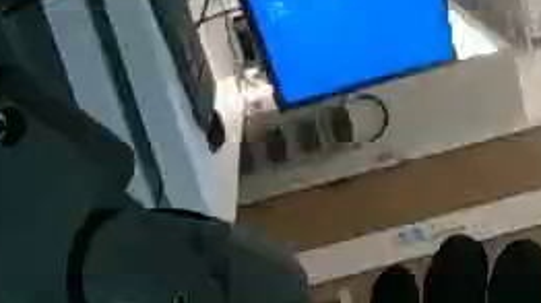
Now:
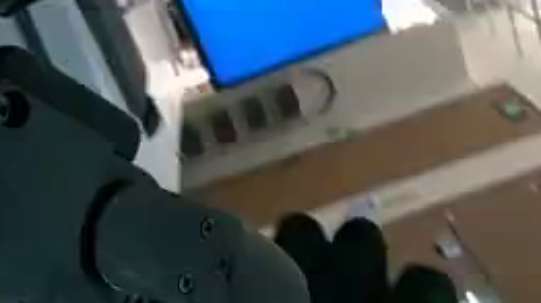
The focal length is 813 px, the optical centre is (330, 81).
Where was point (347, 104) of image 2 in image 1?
[401, 131]
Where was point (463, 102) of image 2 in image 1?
[518, 138]
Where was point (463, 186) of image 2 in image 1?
[514, 223]
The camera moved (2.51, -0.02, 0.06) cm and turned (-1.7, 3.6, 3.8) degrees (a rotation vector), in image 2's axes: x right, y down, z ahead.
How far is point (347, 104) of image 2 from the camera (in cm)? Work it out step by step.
Same point in image 1: (401, 131)
Lens distortion: small
With the camera's turn undone = (401, 131) rotated by (1.7, -3.6, -3.8) degrees = (352, 104)
Disparity in x = 352 - 347 = 5 px, too small to triangulate
Estimated depth ≈ 472.6 cm
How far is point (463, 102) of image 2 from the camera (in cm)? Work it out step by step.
Same point in image 1: (518, 138)
Lens distortion: small
With the camera's turn undone = (518, 138) rotated by (1.7, -3.6, -3.8) degrees = (467, 103)
Disparity in x = 467 - 463 = 4 px, too small to triangulate
Estimated depth ≈ 479.0 cm
